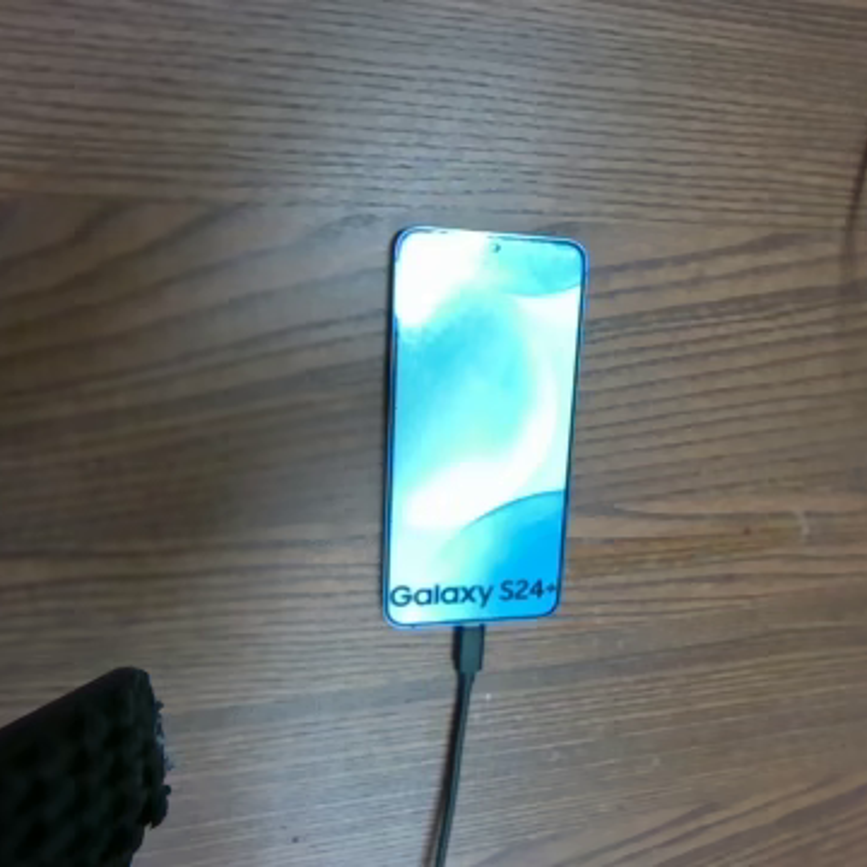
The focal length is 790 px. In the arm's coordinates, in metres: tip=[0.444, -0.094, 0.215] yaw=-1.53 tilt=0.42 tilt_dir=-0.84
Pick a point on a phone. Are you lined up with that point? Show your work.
Phone: pixel (485, 287)
Where the gripper would land: (348, 415)
Gap right in the picture ≈ 0.051 m
Gap up in the picture ≈ 0.048 m
Picture right, in the arm's axes = (cos(yaw), sin(yaw)) = (cos(-1.53), sin(-1.53)) = (0.041, -0.999)
Picture up, in the arm's axes = (-sin(yaw), cos(yaw)) = (0.999, 0.041)
Move = gap right × picture right + gap up × picture up = 0.051 × (0.041, -0.999) + 0.048 × (0.999, 0.041) = (0.050, -0.049) m
Target = tip + move = (0.444, -0.094) + (0.050, -0.049) = (0.494, -0.143) m
Length of the move = √(0.050² + (-0.049)²) = 0.070 m
Lined up (within 0.02 m)? 0.070 ≥ 0.02, so no
